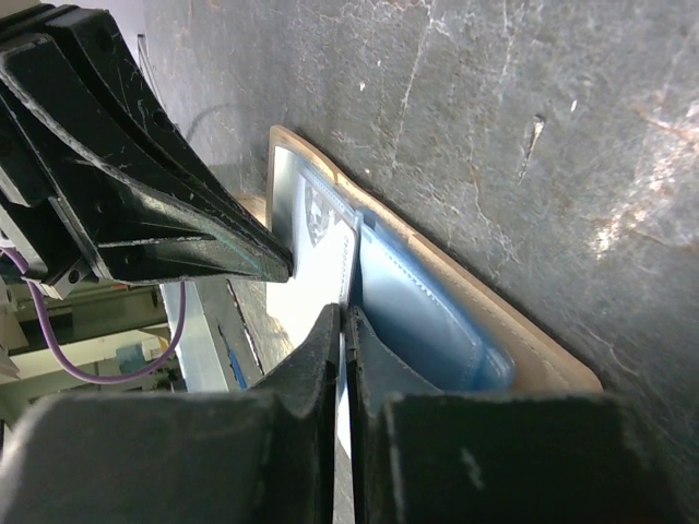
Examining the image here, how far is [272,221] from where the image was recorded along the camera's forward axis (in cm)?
20.8

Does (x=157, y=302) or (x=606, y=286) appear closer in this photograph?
(x=606, y=286)

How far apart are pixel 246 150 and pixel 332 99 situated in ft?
0.368

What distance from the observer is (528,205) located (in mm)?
87

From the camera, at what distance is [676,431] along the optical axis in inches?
2.72

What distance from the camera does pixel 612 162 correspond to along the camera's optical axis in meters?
0.071

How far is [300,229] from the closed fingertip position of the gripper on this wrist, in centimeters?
4.6

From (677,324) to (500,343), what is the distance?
0.116ft

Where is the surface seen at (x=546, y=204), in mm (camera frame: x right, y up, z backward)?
(39, 11, -83)

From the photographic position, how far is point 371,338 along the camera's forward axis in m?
0.109

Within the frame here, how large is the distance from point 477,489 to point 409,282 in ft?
0.297

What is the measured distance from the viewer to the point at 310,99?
6.47 inches

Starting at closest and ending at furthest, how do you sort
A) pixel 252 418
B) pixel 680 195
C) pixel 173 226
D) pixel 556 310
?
1. pixel 252 418
2. pixel 680 195
3. pixel 556 310
4. pixel 173 226

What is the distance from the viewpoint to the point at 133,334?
18.208ft

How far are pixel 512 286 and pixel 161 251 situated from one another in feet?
0.517

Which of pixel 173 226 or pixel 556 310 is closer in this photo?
pixel 556 310

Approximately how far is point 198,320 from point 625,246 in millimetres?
487

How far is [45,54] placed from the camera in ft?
0.440

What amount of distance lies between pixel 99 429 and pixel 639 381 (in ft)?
0.265

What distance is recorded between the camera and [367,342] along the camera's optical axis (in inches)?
4.16

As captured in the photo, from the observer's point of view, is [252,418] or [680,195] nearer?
[252,418]

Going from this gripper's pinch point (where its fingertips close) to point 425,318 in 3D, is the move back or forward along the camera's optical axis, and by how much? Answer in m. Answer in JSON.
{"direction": "back", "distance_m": 0.034}

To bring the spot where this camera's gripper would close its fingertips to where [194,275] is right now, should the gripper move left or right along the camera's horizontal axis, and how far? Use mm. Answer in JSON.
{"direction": "left", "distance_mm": 67}

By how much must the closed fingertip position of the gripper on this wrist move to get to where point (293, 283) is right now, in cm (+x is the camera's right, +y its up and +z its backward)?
(-2.3, 0.8, -4.9)

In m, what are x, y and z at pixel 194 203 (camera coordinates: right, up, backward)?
(-0.060, 0.024, -0.167)

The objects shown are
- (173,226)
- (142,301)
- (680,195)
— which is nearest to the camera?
(680,195)

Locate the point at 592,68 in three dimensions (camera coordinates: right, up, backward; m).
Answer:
(0.041, 0.033, -0.071)
